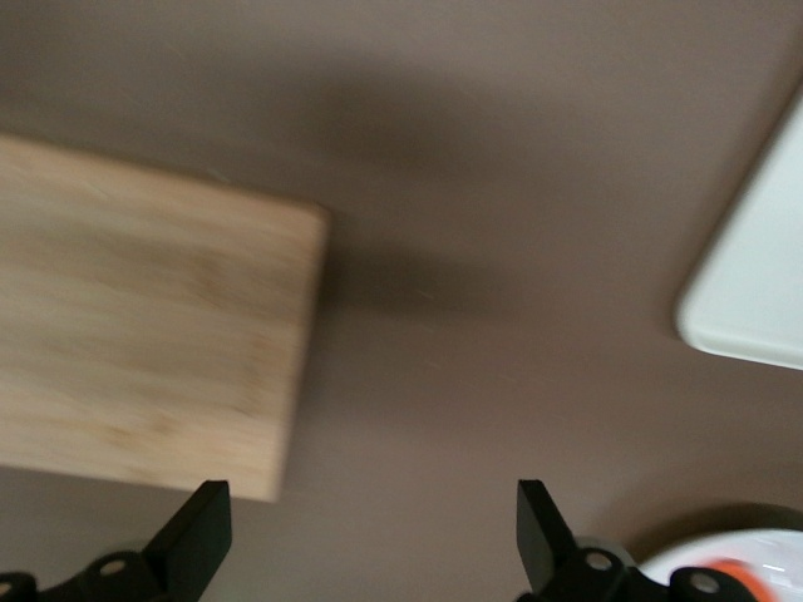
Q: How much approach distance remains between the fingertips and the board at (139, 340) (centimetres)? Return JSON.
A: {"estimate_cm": 13.4}
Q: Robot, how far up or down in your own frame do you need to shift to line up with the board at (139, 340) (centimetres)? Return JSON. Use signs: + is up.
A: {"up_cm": 3.0}
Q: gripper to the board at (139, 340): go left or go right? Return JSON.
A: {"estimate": "left"}
